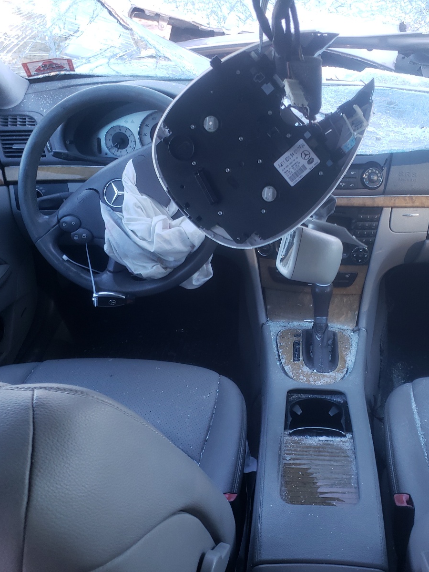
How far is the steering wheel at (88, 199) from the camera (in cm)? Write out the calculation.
Edge pixels: (79, 91), (142, 296)
Physical size ≈ 40.6 cm
Apparent size = √((142 − 79)² + (296 − 91)²) = 214 px
Focal length ≈ 570 px
Depth = focal length × physical size ÷ apparent size = 570 × 40.6 ÷ 214 = 108.1 cm
